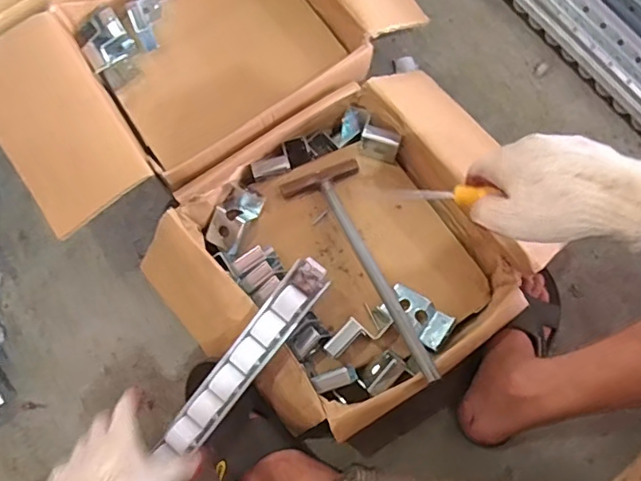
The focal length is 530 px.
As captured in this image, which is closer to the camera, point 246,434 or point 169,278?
point 246,434

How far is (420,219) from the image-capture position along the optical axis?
2.249 feet

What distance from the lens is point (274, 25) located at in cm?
75.8

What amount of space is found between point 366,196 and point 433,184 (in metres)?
0.087

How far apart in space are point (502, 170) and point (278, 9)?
50.5 cm

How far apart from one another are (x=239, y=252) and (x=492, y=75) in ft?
1.573

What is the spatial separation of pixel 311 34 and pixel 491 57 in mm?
286

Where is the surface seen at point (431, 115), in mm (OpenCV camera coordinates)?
(140, -157, 669)

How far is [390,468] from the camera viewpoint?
2.190 feet

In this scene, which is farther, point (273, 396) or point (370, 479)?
point (273, 396)

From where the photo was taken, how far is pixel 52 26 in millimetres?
671

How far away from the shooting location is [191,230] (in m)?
0.646

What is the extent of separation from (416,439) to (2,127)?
63.9cm

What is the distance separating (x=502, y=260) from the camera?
0.617 meters

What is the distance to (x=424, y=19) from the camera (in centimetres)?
75.2

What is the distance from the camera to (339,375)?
60.7cm

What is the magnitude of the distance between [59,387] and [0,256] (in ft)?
0.669

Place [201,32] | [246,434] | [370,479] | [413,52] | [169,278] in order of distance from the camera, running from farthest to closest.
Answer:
[413,52] → [201,32] → [169,278] → [246,434] → [370,479]

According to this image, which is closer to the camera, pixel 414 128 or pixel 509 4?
pixel 414 128

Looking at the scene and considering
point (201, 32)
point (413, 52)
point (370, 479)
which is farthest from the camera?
point (413, 52)

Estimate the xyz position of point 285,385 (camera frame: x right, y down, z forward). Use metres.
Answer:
(-0.039, 0.162, 0.592)

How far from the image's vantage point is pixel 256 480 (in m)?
0.625

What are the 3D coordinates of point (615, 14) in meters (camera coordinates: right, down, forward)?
(0.438, -0.336, 0.789)
